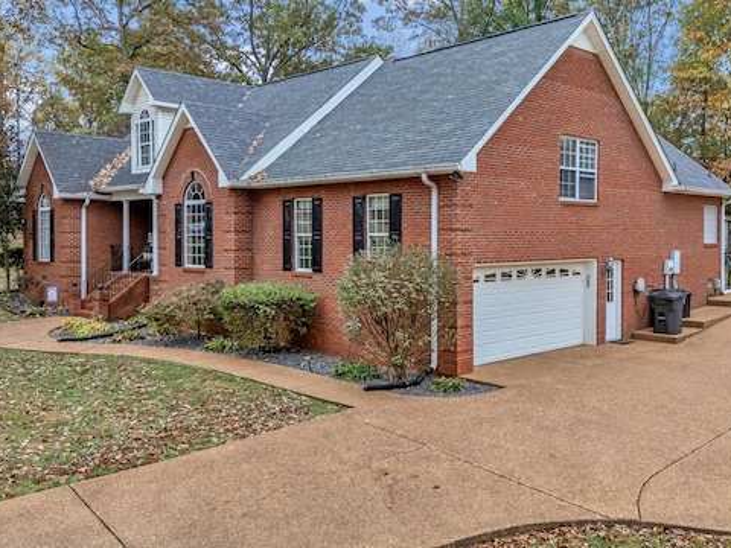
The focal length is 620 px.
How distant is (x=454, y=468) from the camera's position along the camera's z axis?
21.0ft

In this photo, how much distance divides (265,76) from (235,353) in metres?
22.6

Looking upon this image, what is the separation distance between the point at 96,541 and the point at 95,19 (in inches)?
1225

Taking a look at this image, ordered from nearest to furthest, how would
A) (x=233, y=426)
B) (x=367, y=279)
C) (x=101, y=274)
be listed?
1. (x=233, y=426)
2. (x=367, y=279)
3. (x=101, y=274)

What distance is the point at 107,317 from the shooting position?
53.7 feet

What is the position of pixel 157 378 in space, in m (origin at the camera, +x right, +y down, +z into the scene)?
(-3.55, 1.78, 10.65)

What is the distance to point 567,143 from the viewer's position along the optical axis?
488 inches

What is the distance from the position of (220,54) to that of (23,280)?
51.9ft

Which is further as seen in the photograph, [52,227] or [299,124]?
[52,227]

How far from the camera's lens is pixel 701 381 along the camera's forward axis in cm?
990

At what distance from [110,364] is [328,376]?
430 cm

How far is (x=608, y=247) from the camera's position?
13.2m

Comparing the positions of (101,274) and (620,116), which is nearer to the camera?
(620,116)

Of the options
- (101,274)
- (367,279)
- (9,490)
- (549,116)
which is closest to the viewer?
(9,490)

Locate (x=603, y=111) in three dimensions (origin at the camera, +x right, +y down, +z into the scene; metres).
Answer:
(5.11, -3.47, 13.04)

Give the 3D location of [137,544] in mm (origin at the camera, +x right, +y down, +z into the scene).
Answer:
(-1821, 2165, 4995)

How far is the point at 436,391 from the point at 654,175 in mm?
8742

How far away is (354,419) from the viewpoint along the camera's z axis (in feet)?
26.6

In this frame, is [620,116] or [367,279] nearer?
[367,279]

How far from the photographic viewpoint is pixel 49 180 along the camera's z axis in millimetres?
19215

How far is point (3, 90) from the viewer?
27.8 metres

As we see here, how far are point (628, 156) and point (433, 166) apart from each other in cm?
627

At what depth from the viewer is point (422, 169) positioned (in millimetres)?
10006
